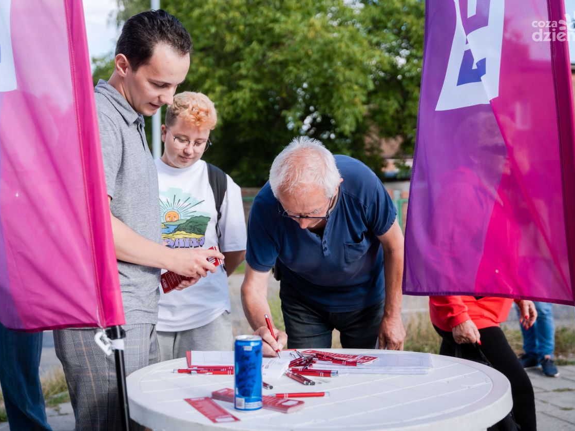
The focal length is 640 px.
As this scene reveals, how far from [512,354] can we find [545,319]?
215cm

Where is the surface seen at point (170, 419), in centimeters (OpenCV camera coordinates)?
(-32, 56, 173)

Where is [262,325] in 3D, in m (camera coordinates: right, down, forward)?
(-0.11, 0.49, 2.82)

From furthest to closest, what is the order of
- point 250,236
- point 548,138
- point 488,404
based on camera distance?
1. point 250,236
2. point 548,138
3. point 488,404

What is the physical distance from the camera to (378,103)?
57.2 feet

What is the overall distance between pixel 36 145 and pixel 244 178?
1581cm

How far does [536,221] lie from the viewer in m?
2.24

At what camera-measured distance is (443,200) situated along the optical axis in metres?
2.52

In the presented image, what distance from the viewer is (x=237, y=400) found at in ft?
5.80

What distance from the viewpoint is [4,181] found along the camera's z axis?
1.89 m

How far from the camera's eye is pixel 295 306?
10.9ft

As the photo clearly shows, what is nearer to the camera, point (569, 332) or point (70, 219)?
point (70, 219)

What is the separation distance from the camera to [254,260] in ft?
9.74

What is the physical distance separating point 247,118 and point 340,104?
2374mm

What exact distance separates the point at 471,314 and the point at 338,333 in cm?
258

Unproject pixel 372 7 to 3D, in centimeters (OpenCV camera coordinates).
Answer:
(230, -562, 1725)

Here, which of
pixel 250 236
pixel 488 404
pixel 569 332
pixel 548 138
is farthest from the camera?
pixel 569 332

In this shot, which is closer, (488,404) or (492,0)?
(488,404)

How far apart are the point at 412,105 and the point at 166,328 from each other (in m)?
14.7

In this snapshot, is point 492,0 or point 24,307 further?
point 492,0

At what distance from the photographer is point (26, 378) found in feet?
9.58

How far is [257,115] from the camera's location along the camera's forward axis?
53.2ft

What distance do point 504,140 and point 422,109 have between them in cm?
41
